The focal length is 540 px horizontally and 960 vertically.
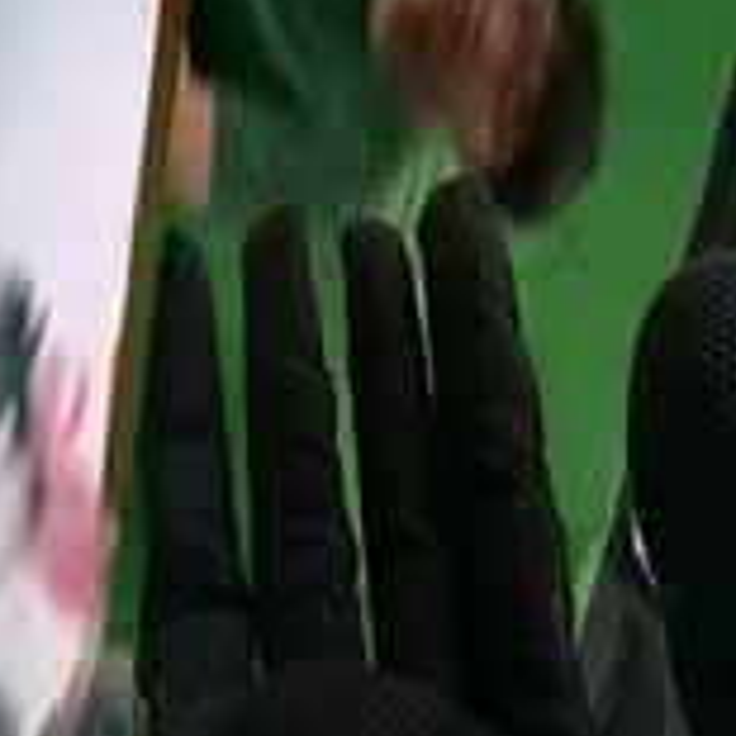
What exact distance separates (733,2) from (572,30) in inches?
43.40

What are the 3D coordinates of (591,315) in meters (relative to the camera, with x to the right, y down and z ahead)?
(0.582, -0.075, 1.409)

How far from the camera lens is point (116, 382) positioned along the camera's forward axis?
0.38 metres

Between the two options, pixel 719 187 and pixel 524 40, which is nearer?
pixel 524 40

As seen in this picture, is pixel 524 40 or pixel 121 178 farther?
pixel 524 40

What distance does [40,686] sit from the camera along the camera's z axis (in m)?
0.33

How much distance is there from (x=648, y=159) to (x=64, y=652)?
1470mm

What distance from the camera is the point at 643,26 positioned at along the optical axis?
4.628ft

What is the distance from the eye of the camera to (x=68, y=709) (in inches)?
14.95

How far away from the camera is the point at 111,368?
1.193 ft

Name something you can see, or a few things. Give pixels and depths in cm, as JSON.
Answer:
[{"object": "pink flower", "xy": [73, 538], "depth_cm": 27.6}]

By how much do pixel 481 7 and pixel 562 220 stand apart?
0.81 metres

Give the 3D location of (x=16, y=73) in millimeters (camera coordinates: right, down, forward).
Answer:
(-141, -66, 217)

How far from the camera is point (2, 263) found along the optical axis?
227 millimetres

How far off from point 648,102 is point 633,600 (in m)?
1.48

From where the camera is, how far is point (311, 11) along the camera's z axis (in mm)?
777

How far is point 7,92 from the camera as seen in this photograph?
0.699 ft

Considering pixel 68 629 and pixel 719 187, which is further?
pixel 719 187
